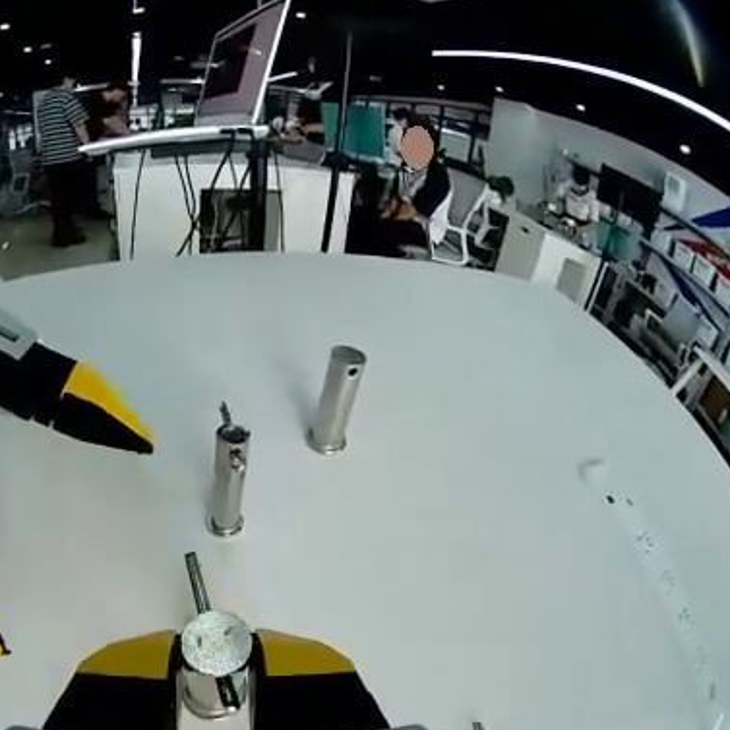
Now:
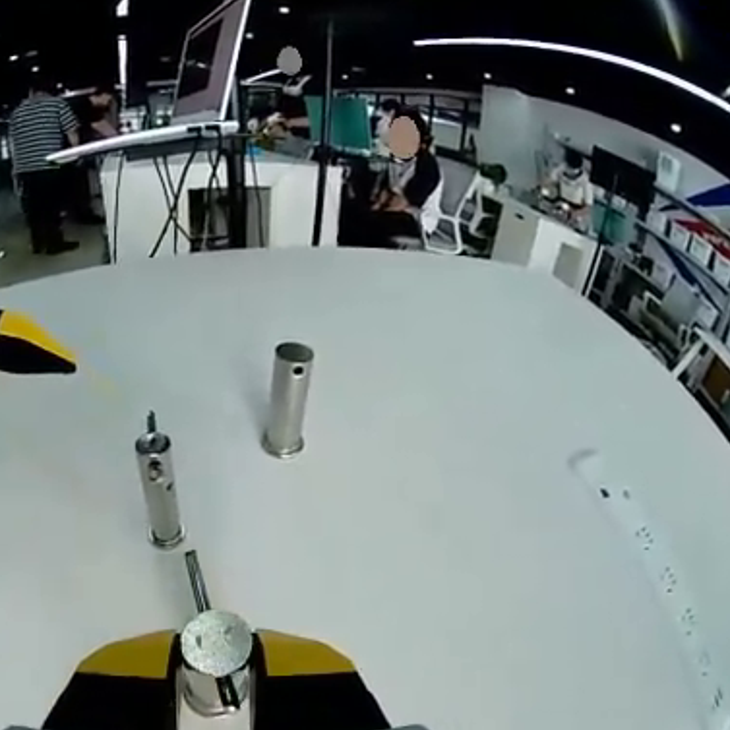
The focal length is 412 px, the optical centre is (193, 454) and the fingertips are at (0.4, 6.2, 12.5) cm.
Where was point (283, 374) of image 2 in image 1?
[337, 375]
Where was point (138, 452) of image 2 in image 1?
[219, 440]
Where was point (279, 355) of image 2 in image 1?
[334, 357]
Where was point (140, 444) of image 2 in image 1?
[222, 433]
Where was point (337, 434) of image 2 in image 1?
[366, 437]
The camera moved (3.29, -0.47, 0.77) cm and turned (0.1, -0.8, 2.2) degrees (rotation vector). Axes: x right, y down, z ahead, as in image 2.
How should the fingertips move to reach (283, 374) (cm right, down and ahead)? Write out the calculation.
In image 1: (337, 375)
Lens distortion: too large to triangulate
Depth by eye ≈ 20.1 cm
Right of the camera = (x - centre x) * depth / focal length = (283 - 193) * 20.1 / 412 = 4.4 cm
Down from the camera = (y - centre y) * depth / focal length = (374 - 454) * 20.1 / 412 = -3.9 cm
From the fingertips = (right, down, depth) - fingertips = (4.4, -3.9, 20.1) - (0.4, 6.2, 12.5) = (4.0, -10.1, 7.6) cm
Between the fingers? no
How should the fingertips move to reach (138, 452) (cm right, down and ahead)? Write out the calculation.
In image 1: (219, 440)
Lens distortion: small
Without the rotation = (219, 440) rotated by (-0.1, 0.8, -2.2) degrees = (224, 440)
Disparity in x = 224 - 138 = 86 px
Pixels from centre = 224 - 193 = 31 px
Depth = (focal length * move right - pixels from centre * move ahead) / disparity = (412 * 3.29 - 31 * 0.77) / 86 = (1355.48 - 23.87) / 86 = 1331.61 / 86 = 15.5 cm
Right of the camera = (x - centre x) * depth / focal length = (138 - 193) * 15.5 / 412 = -2.1 cm
Down from the camera = (y - centre y) * depth / focal length = (452 - 454) * 15.5 / 412 = -0.1 cm
From the fingertips = (right, down, depth) - fingertips = (-2.1, -0.1, 15.5) - (0.4, 6.2, 12.5) = (-2.5, -6.3, 3.0) cm
Between the fingers? no
